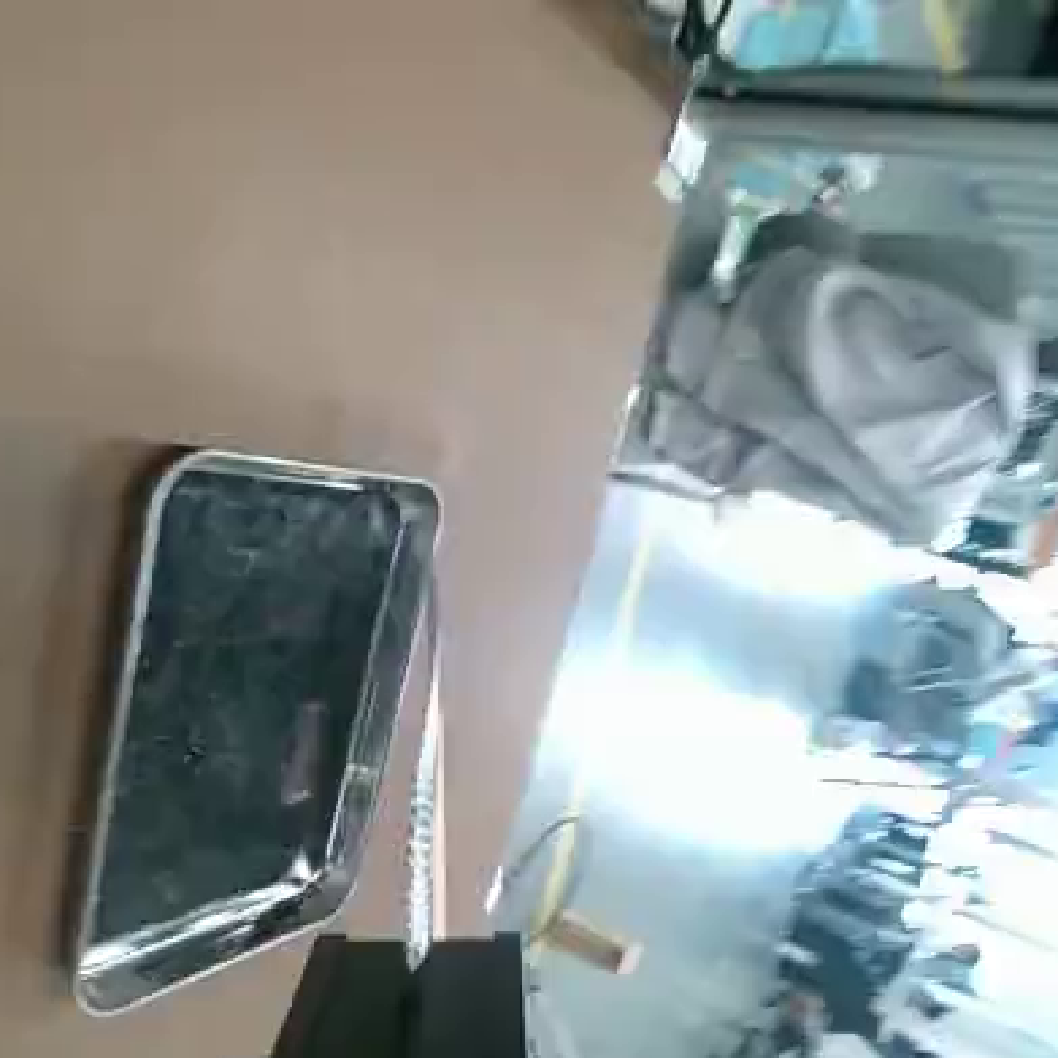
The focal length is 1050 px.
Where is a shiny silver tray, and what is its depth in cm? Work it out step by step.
Pixel: (280, 580)
Opposite edges: (216, 968), (300, 466)
Span in pixels = √((300 − 216)² + (968 − 466)²) = 509 px
Real span ≈ 26.3 cm
Depth = focal length × real span / span in pixels = 1050 × 26.3 / 509 = 54.3 cm
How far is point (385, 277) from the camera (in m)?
0.510
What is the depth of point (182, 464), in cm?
41.1
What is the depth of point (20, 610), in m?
0.396
